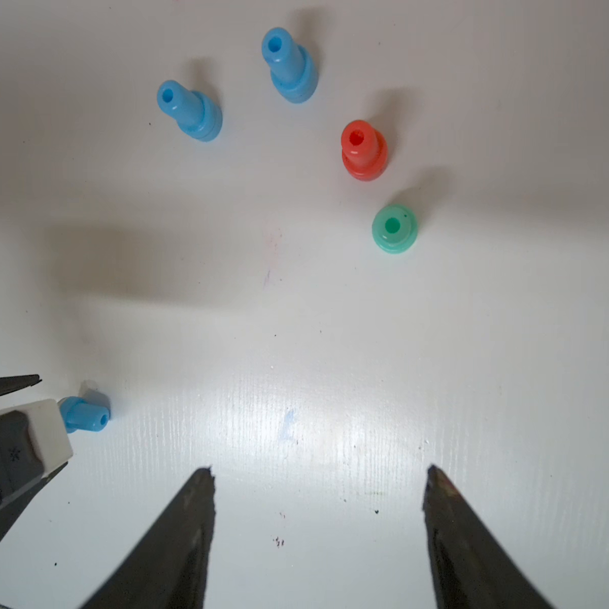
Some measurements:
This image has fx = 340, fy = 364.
<question>Determine if the end effector, advanced 2.1 inches along its pointing direction, would still be short of the red cap at pixel (363, 142). (Y/N)</question>
<answer>Y.</answer>
<question>On which side, left or right, of the fingers is the red cap at pixel (363, 142)?</question>
<answer>Right.</answer>
<question>wrist camera: gripper needs up or down to point at the red cap at pixel (363, 142)?</question>
<answer>Up.</answer>
